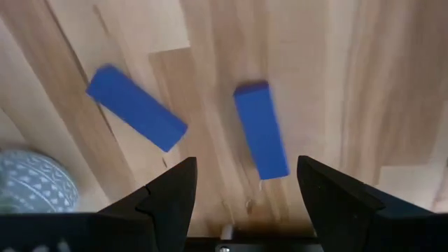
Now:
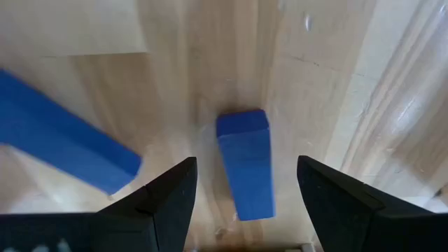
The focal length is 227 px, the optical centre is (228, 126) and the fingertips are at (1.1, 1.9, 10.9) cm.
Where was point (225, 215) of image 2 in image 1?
[252, 185]
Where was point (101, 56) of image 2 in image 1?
[165, 52]
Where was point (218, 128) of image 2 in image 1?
[236, 98]
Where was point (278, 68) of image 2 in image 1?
[272, 51]
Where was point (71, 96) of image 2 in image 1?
[146, 80]
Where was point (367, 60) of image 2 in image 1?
[335, 38]
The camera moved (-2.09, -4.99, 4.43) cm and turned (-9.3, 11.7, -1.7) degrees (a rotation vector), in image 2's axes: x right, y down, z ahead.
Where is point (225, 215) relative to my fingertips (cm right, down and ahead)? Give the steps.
Same point in image 1: (252, 185)
Lens distortion: small
Without the rotation = (252, 185) rotated by (9.3, -11.7, 1.7) degrees = (204, 147)
Parallax in y = 147 - 215 = -68 px
Pixels from centre = 147 - 126 = 21 px
Depth = (focal length * move down - pixels from centre * move ahead) / parallax = (227 * (-4.99) - 21 * 4.43) / (-68) = (-1132.73 - 93.03) / (-68) = -1225.76 / (-68) = 18.0 cm
Right of the camera = (x - centre x) * depth / focal length = (225 - 228) * 18.0 / 227 = -0.2 cm
Down from the camera = (y - centre y) * depth / focal length = (215 - 126) * 18.0 / 227 = 7.1 cm
Offset = (right, down, depth) - fingertips = (-0.2, 7.1, 18.0) - (1.1, 1.9, 10.9) = (-1.3, 5.2, 7.1) cm
Between the fingers? no
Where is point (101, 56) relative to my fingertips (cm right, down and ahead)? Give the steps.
Same point in image 1: (165, 52)
Lens distortion: small
Without the rotation = (165, 52) rotated by (9.3, -11.7, 1.7) degrees = (107, -3)
Parallax in y = -3 - 56 = -59 px
Pixels from centre = -3 - 126 = -129 px
Depth = (focal length * move down - pixels from centre * move ahead) / parallax = (227 * (-4.99) - (-129) * 4.43) / (-59) = (-1132.73 - (-571.47)) / (-59) = -561.26 / (-59) = 9.5 cm
Right of the camera = (x - centre x) * depth / focal length = (101 - 228) * 9.5 / 227 = -5.3 cm
Down from the camera = (y - centre y) * depth / focal length = (56 - 126) * 9.5 / 227 = -2.9 cm
Offset = (right, down, depth) - fingertips = (-5.3, -2.9, 9.5) - (1.1, 1.9, 10.9) = (-6.4, -4.8, -1.4) cm
Between the fingers? no
